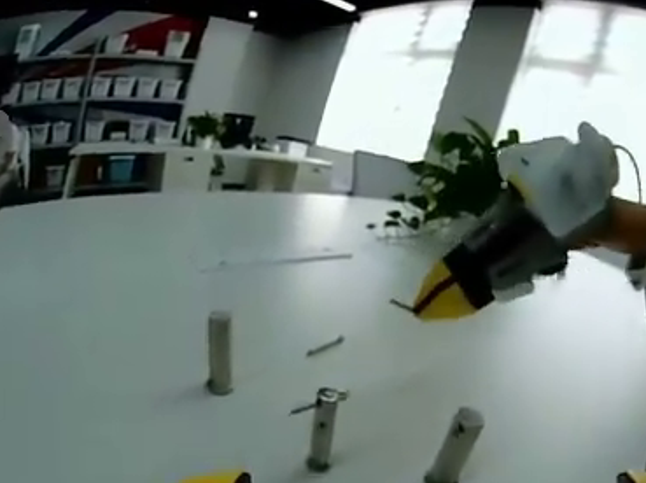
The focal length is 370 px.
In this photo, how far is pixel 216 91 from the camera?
5175 millimetres

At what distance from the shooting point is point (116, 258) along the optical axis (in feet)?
1.692

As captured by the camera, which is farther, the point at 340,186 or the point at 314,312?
the point at 340,186

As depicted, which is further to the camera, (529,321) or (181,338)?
(529,321)

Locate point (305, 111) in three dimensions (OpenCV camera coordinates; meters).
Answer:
(-0.320, -1.785, 4.909)

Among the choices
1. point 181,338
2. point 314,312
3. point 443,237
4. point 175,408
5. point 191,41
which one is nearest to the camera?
point 175,408

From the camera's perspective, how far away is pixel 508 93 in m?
2.517

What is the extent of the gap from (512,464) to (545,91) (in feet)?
9.475

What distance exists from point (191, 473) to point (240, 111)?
5926 mm

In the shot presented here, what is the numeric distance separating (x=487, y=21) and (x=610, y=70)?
3.914 ft

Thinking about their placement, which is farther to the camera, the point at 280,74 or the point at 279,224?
the point at 280,74

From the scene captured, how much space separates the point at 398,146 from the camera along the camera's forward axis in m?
3.586

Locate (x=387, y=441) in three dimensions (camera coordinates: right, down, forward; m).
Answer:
(0.043, 0.150, 0.247)

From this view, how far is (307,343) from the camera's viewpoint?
0.373m

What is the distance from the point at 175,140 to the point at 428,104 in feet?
9.321

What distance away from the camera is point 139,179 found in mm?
4525

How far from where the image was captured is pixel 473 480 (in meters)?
0.209

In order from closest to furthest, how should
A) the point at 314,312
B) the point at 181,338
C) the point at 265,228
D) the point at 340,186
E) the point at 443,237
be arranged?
the point at 181,338, the point at 314,312, the point at 265,228, the point at 443,237, the point at 340,186

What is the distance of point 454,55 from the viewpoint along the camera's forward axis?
2.938 m

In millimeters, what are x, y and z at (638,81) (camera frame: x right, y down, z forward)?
(2001, -1289, 1724)

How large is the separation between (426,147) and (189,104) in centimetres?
360.9

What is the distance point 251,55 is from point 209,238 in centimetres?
565.0

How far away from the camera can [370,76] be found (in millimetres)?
3973
